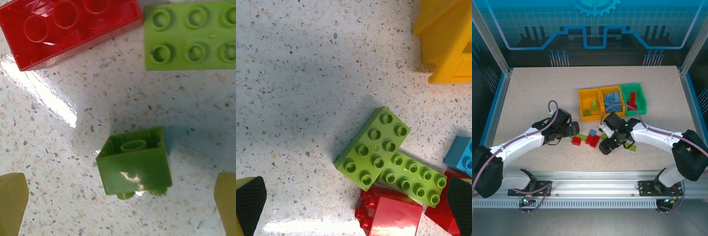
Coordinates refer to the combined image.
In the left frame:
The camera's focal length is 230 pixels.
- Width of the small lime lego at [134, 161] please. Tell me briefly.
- My estimate is 30 millimetres.
